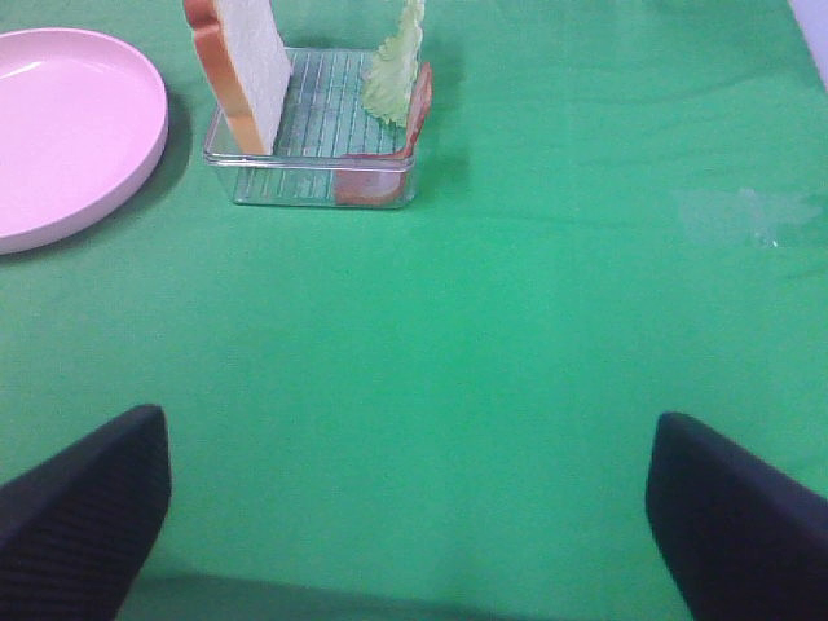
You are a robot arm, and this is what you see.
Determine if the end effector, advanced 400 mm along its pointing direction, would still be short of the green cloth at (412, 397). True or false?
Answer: false
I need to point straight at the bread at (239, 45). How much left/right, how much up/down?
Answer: left 100 mm / up 68 mm
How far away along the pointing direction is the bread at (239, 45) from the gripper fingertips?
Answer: about 328 mm
